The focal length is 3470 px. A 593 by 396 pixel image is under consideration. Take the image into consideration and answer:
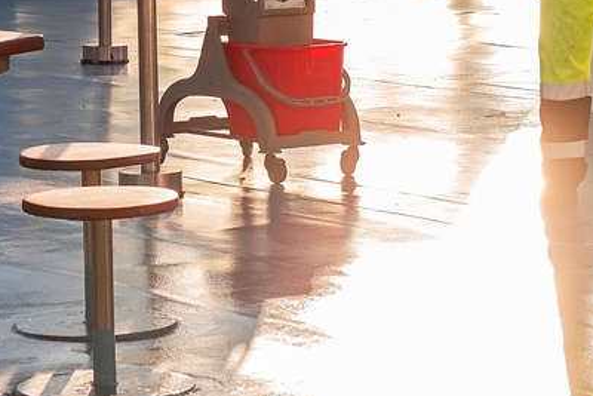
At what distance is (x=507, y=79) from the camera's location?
18.5m

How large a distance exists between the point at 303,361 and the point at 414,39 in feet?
44.1

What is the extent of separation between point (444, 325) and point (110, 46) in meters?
10.7

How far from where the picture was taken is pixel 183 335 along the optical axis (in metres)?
9.00

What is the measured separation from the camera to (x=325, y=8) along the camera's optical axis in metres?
25.5

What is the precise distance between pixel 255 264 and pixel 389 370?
7.26 feet

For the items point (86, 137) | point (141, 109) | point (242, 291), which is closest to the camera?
point (242, 291)

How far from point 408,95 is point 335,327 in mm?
8394

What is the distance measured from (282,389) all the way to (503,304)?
63.5 inches

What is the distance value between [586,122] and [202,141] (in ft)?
11.0

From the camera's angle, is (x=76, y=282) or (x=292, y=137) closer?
(x=76, y=282)

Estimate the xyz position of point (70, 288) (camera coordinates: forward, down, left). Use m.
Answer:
(9.94, 0.26, 0.65)

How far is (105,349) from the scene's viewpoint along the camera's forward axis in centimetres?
800

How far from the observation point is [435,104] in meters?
16.9

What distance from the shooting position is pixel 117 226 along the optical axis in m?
11.7

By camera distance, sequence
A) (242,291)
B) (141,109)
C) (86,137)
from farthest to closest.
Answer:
1. (86,137)
2. (141,109)
3. (242,291)

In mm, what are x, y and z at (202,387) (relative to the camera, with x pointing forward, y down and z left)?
(8113, 444, 220)

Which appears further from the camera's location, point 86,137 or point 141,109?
point 86,137

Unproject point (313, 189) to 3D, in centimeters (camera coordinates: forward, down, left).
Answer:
(1296, -3, -6)

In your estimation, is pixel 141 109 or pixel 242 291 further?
pixel 141 109

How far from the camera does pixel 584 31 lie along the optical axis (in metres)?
12.0

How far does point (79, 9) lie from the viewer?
2554cm

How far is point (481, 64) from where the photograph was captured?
1966 centimetres
